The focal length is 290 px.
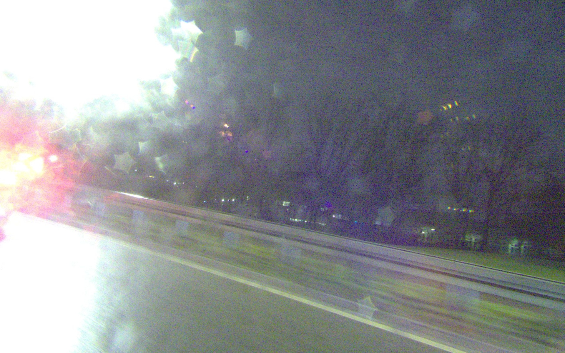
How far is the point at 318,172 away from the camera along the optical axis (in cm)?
5080

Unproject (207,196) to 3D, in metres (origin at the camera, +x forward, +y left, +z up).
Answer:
(48.49, 12.77, -1.89)

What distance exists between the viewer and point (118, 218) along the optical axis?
8.10 metres

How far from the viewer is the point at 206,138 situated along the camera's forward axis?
44807 mm

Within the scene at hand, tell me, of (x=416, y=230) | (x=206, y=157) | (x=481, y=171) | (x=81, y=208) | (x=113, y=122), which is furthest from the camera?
(x=481, y=171)

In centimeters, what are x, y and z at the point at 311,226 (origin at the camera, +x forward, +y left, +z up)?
(4744, -451, -663)

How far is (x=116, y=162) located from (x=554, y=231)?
63.7 m

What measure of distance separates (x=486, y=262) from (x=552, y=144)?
74317 millimetres

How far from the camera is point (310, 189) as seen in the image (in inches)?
1717

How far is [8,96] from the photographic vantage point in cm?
3081

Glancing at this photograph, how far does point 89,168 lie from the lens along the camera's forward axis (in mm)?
23595

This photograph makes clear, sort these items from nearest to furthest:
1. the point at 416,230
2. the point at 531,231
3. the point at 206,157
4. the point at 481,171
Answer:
the point at 206,157, the point at 531,231, the point at 416,230, the point at 481,171

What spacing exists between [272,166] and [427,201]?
24.9 m

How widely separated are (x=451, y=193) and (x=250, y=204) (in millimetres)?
32548

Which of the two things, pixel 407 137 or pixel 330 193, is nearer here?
pixel 330 193

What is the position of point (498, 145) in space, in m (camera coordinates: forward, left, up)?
(56.34, -41.66, 7.21)

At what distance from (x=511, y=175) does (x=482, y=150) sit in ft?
24.2

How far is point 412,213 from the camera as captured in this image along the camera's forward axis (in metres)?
43.8

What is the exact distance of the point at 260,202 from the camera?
160 ft

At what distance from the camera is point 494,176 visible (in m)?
67.1

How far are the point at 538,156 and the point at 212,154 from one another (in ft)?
208

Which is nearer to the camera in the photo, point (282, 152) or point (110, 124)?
point (110, 124)

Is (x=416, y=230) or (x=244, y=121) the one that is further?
(x=244, y=121)
